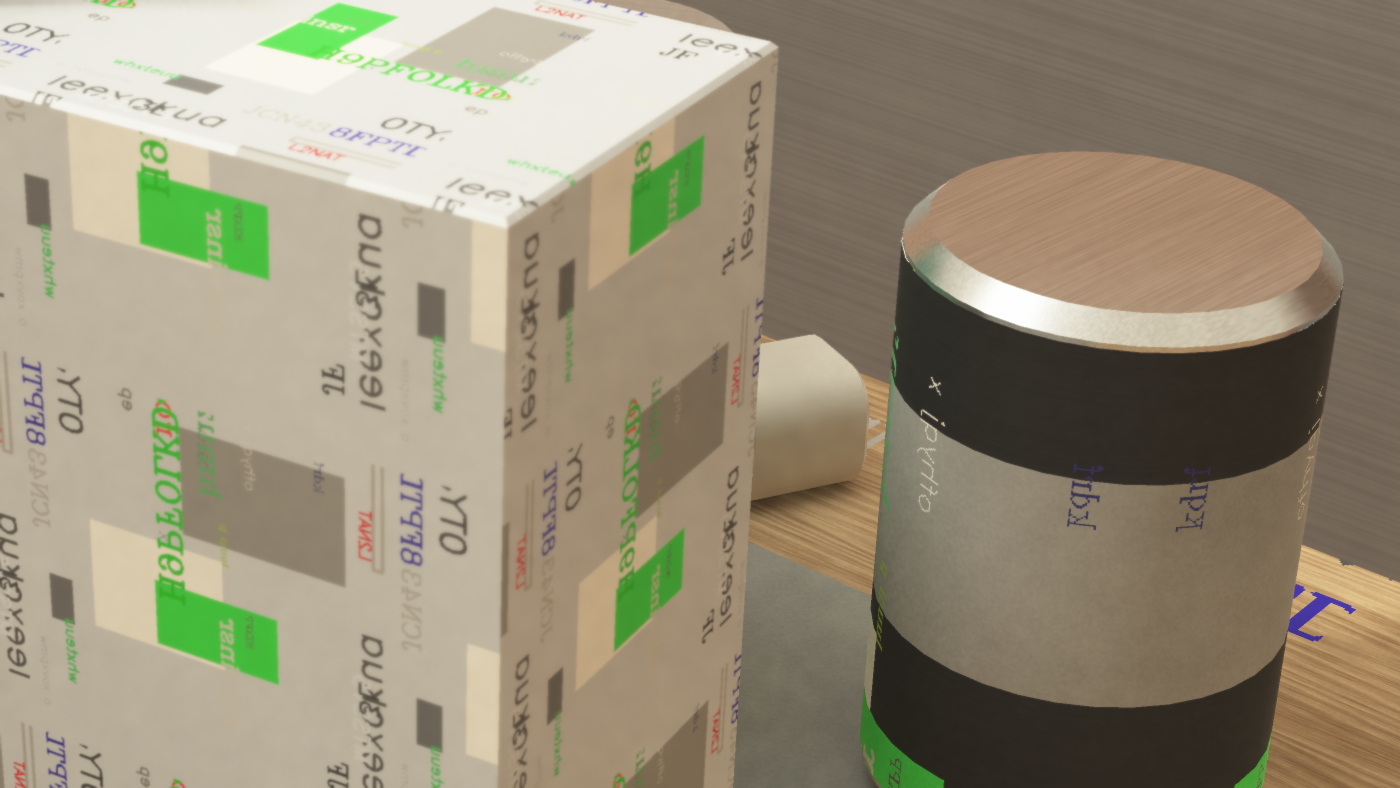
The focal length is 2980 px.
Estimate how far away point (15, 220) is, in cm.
36.5
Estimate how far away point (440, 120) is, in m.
0.355
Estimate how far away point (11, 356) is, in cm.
37.5
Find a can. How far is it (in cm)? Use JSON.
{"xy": [1094, 476], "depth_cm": 48.1}
